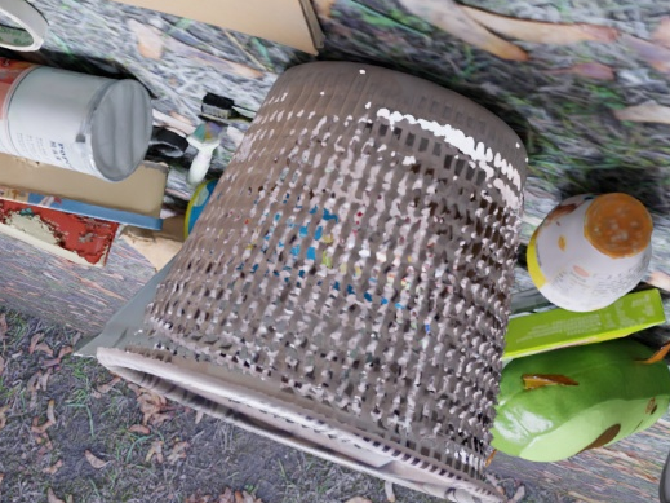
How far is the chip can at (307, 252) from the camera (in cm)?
91.3
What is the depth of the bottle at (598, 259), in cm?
67.0
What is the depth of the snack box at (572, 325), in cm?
85.6
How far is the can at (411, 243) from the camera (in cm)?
78.0
